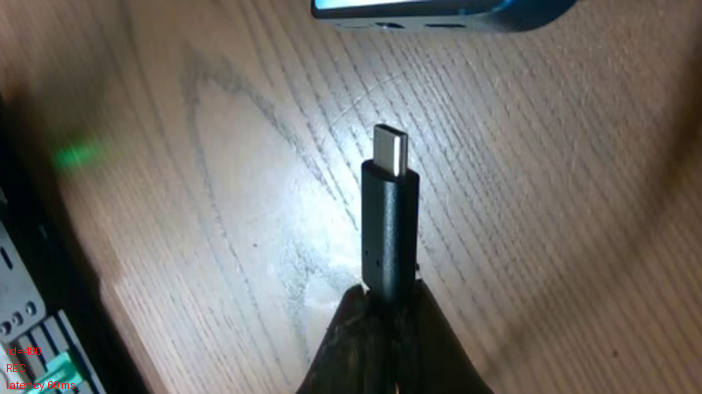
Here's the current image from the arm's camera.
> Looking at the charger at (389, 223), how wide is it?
0.010 meters
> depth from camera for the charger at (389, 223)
0.086 meters
